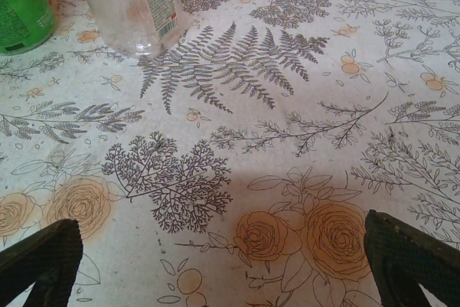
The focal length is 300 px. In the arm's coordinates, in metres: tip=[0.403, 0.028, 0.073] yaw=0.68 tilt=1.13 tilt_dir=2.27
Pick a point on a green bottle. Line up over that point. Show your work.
Green bottle: at (11, 16)
Spot straight below the gripper: (229, 275)
Gap right in the image ≈ -0.163 m
Gap up in the image ≈ 0.180 m
Image right, in the arm's axes = (cos(yaw), sin(yaw)) = (cos(0.68), sin(0.68)) = (0.778, 0.629)
Image up, in the arm's axes = (-sin(yaw), cos(yaw)) = (-0.629, 0.778)
Move = gap right × image right + gap up × image up = -0.163 × (0.778, 0.629) + 0.180 × (-0.629, 0.778) = (-0.240, 0.038) m
Goal = tip + move = (0.403, 0.028) + (-0.240, 0.038) = (0.163, 0.066) m
Distance to move = √((-0.240)² + 0.038²) = 0.243 m
Lined up to begin with (within 0.02 m)? 0.243 ≥ 0.02, so no
